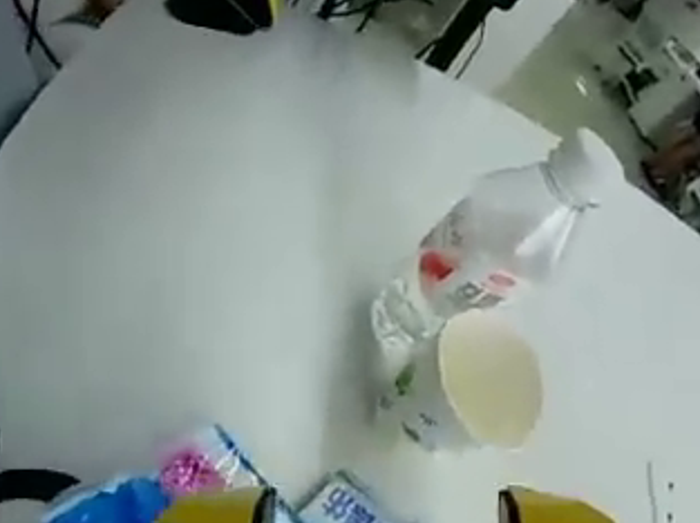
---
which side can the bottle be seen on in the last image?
Right
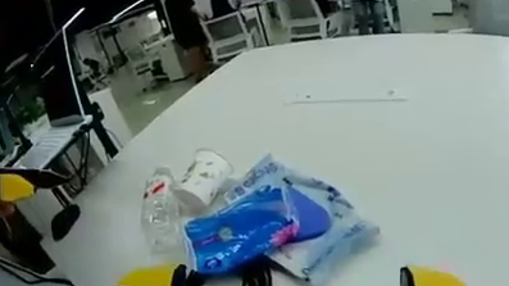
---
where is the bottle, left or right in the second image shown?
Left
